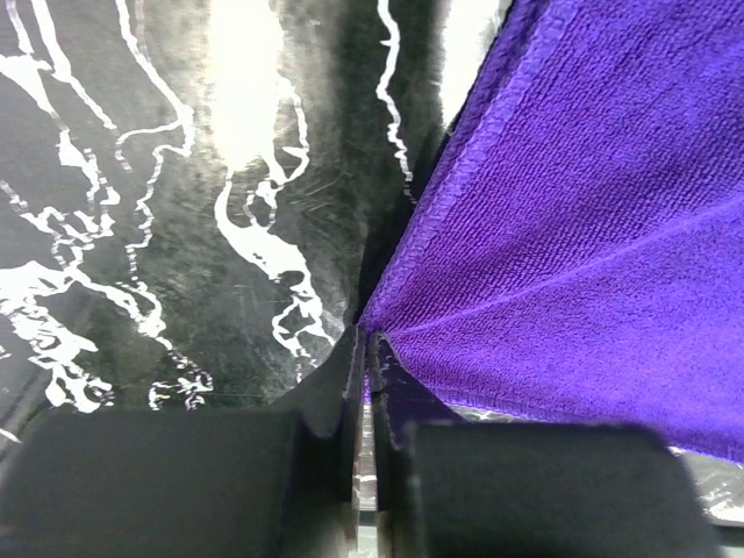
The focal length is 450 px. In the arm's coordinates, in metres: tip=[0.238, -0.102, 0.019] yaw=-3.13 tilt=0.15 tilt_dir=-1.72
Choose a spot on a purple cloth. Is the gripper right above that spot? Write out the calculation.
Purple cloth: at (562, 284)
Spot straight below the gripper: (367, 342)
Gap right in the picture ~ 0.060 m
Gap up in the picture ~ 0.020 m
Picture right, in the arm's axes = (cos(yaw), sin(yaw)) = (cos(-3.13), sin(-3.13)) = (-1.000, -0.012)
Picture up, in the arm's axes = (-sin(yaw), cos(yaw)) = (0.012, -1.000)
Move = gap right * picture right + gap up * picture up = 0.060 * (-1.000, -0.012) + 0.020 * (0.012, -1.000) = (-0.060, -0.021) m
Goal = tip + move = (0.238, -0.102) + (-0.060, -0.021) = (0.178, -0.123) m
Length of the move = sqrt((-0.060)**2 + (-0.021)**2) = 0.064 m
Lined up (within 0.02 m)? 0.064 >= 0.02, so no
